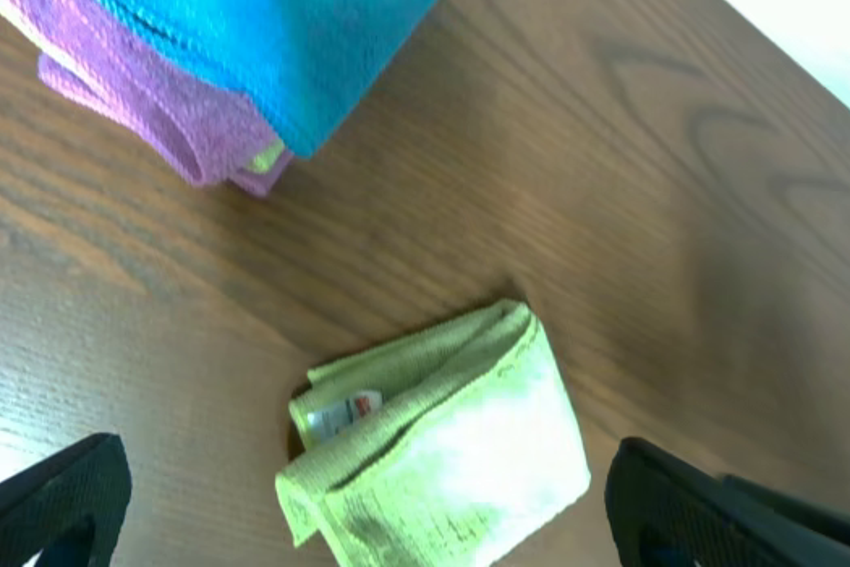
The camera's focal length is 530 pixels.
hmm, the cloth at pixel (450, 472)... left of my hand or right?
Right.
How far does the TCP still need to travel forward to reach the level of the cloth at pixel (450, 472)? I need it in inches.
Roughly 5.0 inches.
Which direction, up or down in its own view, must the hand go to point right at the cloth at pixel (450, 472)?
Down.
